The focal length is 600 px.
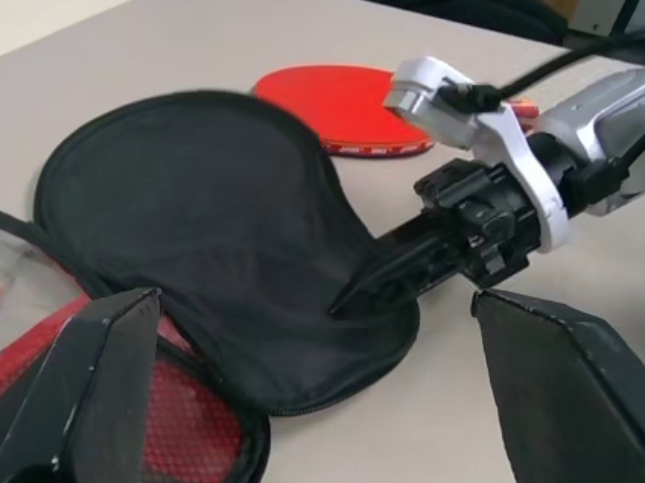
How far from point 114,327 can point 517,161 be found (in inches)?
10.00

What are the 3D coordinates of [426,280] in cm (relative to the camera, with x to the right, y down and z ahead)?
(5.5, 2.1, 31.8)

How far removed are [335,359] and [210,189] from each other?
16.4 cm

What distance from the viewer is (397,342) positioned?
31.8 centimetres

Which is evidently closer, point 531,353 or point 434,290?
point 531,353

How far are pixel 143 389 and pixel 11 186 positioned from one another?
36.3 centimetres

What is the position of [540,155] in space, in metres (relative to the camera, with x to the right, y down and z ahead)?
(0.109, -0.043, 0.306)

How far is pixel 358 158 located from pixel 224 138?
107mm

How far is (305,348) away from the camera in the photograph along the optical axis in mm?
304

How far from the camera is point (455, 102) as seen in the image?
0.297 meters

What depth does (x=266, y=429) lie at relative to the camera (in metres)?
0.266

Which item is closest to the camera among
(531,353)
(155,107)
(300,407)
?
(531,353)

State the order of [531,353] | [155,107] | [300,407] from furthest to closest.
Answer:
1. [155,107]
2. [300,407]
3. [531,353]

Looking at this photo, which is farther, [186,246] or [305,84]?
[305,84]

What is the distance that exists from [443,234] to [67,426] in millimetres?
262

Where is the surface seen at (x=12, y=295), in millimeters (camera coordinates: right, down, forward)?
(-172, 30, 315)

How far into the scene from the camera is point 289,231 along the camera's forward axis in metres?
0.377

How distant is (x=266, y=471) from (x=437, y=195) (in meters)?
0.154

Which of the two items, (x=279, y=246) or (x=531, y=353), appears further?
(x=279, y=246)

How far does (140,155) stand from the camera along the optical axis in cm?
42.5

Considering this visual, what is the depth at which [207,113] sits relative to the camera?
0.482 meters

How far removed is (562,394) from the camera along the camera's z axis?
7.7cm

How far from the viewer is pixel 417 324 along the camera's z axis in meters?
0.330
